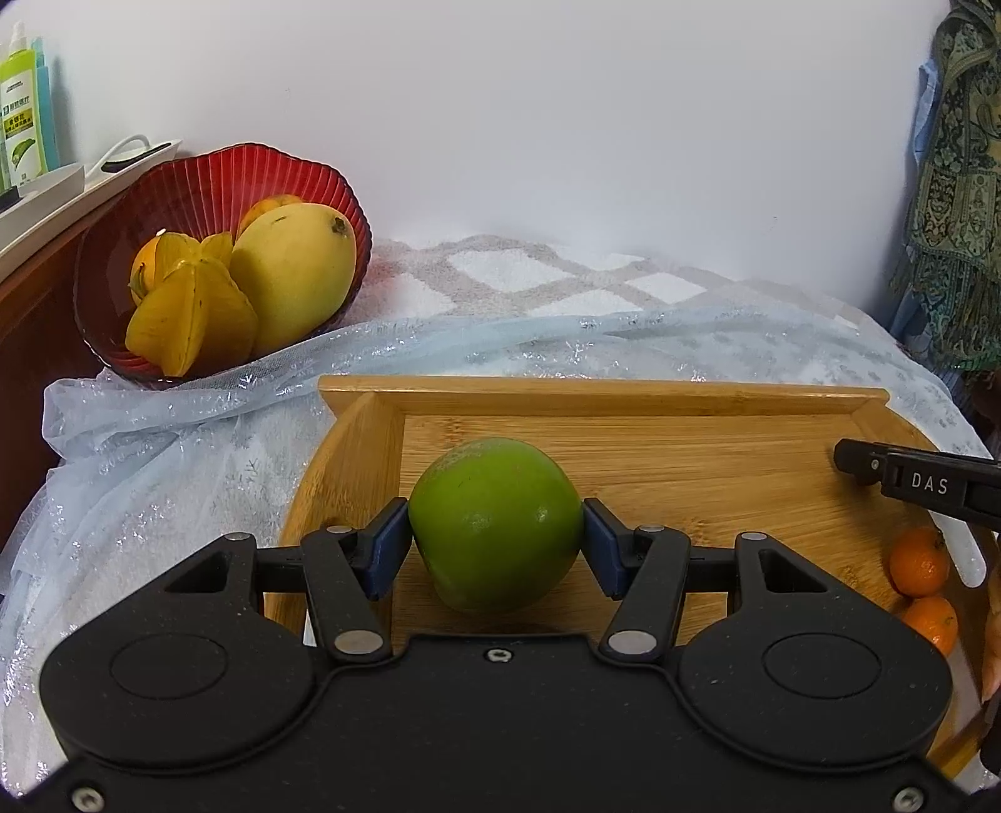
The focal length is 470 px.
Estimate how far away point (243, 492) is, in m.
0.19
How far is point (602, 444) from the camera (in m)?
0.23
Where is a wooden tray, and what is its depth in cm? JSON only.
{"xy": [714, 461], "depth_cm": 22.3}
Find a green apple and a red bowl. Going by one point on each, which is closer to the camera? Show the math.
Green apple: pixel (495, 512), depth: about 12.1 cm
Red bowl: pixel (203, 196), depth: about 29.2 cm
Comparison: 12.1 < 29.2
Answer: green apple
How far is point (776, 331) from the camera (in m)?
0.36
